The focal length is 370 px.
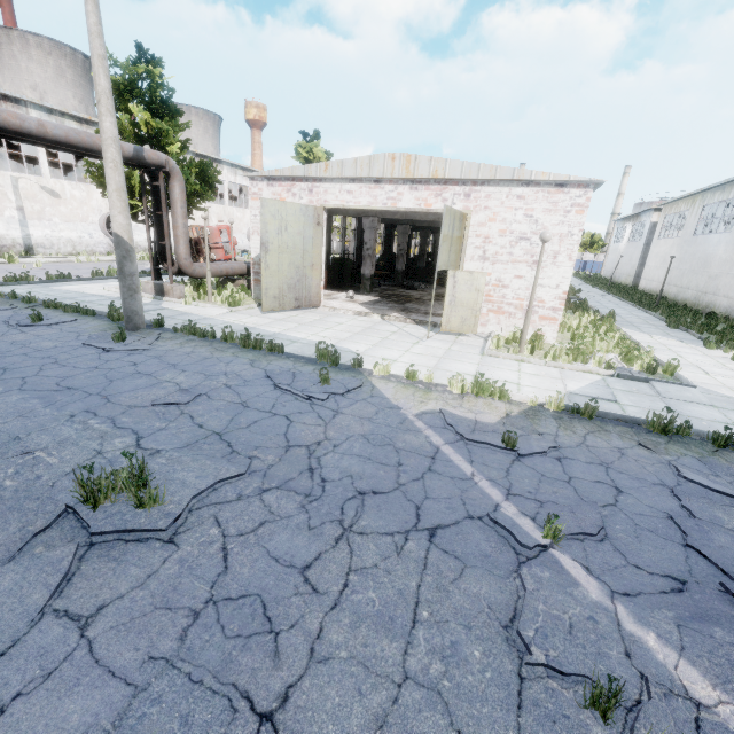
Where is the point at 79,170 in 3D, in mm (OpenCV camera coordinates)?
(-34199, -23414, 43688)

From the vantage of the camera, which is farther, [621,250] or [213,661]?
[621,250]

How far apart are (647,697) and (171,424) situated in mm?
5981

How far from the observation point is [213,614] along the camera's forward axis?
2904 millimetres

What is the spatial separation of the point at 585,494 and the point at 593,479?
1.50 ft

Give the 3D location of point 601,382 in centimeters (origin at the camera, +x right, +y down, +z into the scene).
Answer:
(577, 38, 903)

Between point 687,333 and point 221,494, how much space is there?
66.9ft

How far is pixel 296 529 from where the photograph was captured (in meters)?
3.80

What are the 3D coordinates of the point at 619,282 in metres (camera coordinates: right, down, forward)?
(30.04, -10.01, 43.59)

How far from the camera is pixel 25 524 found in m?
3.54

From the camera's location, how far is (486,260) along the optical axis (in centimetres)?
1261

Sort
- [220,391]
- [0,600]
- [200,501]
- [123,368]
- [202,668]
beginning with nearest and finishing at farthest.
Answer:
[202,668]
[0,600]
[200,501]
[220,391]
[123,368]

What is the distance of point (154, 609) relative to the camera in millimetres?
2904

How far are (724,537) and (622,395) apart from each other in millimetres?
4725

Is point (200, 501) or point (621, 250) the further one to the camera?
point (621, 250)

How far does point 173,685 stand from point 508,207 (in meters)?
13.3

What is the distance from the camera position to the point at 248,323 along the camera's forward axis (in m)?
12.1

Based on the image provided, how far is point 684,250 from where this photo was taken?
2794 cm

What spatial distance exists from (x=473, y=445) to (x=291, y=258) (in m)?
10.7

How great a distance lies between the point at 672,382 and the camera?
9031 millimetres

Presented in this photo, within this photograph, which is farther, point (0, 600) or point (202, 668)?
point (0, 600)

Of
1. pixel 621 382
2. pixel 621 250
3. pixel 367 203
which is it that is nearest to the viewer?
pixel 621 382

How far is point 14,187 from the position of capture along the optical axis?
24562 mm
